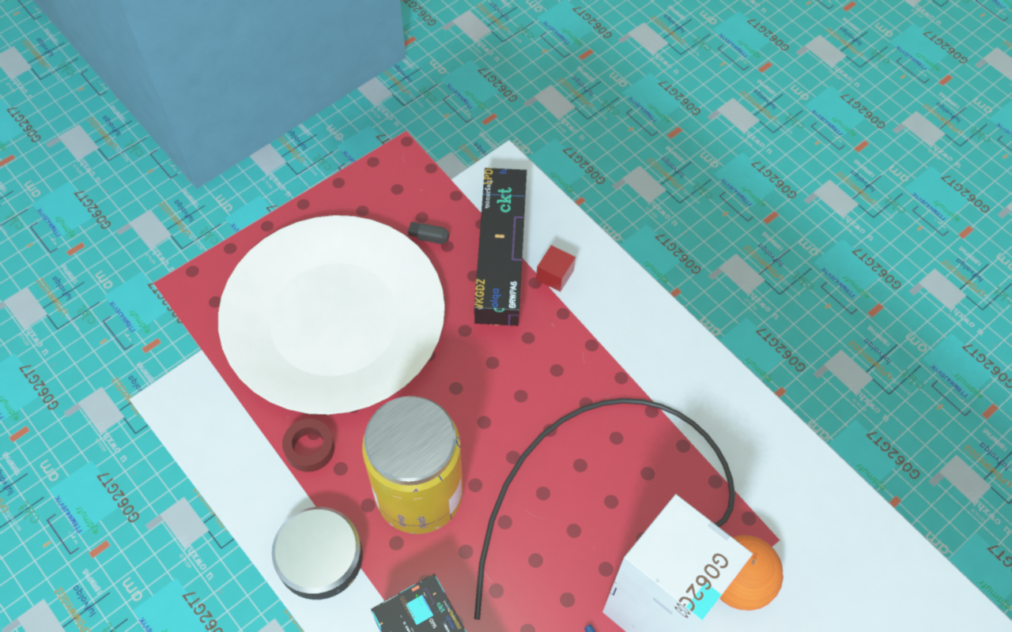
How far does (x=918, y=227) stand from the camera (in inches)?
91.60

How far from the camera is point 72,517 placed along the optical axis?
201.0 cm

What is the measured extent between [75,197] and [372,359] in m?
1.396

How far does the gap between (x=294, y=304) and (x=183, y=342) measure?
1.031 m

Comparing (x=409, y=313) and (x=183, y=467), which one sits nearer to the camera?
(x=183, y=467)

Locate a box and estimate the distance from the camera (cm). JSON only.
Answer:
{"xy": [500, 247], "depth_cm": 122.6}

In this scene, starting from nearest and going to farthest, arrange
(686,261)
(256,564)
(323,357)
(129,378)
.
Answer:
(256,564), (323,357), (129,378), (686,261)

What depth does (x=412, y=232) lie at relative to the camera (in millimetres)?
1262

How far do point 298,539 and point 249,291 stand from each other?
0.297 meters

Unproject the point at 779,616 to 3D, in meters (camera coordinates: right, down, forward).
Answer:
(0.266, 0.292, 1.080)

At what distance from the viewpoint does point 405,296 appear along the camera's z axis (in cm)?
123.0

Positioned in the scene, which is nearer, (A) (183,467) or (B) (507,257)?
(A) (183,467)

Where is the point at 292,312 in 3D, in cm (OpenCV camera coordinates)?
(-23.4, -0.4, 122.4)

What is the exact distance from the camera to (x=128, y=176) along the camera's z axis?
2.358 m

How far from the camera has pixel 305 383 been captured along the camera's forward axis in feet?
3.867

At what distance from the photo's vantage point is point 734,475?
1.147 metres

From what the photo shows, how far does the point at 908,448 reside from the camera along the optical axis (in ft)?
6.876

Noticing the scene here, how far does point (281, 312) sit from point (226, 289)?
0.064 m
